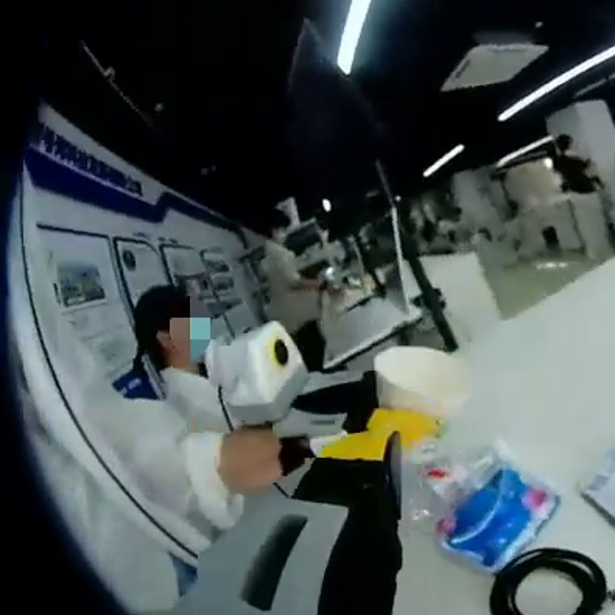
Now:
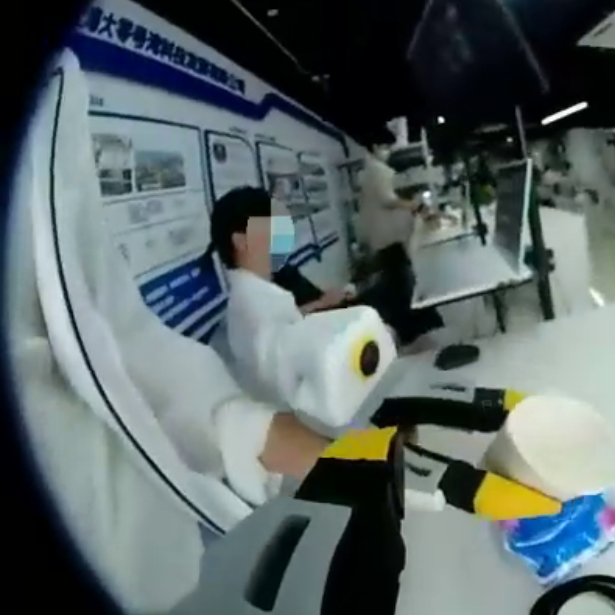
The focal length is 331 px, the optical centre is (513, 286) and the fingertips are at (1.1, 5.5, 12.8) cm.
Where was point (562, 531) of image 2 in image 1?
[494, 519]
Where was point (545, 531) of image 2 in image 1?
[478, 523]
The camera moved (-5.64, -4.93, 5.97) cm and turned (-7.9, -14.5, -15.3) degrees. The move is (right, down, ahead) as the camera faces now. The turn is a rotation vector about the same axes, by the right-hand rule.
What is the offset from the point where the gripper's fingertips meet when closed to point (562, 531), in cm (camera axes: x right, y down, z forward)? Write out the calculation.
Match in image 1: (494, 519)
Lens distortion: too large to triangulate
Depth by eye ≈ 27.7 cm
Right of the camera ≈ 5.2 cm
Down from the camera ≈ 26.1 cm
Offset = (right, down, depth) - fingertips = (5.2, 26.1, 27.7) - (1.1, 5.5, 12.8) = (4.1, 20.6, 14.9) cm
Between the fingers? no
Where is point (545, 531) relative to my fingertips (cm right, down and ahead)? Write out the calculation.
Match in image 1: (478, 523)
Lens distortion: too large to triangulate
Depth by eye ≈ 27.8 cm
Right of the camera ≈ 3.4 cm
Down from the camera ≈ 26.1 cm
Offset = (right, down, depth) - fingertips = (3.4, 26.1, 27.8) - (1.1, 5.5, 12.8) = (2.3, 20.6, 15.0) cm
Between the fingers? no
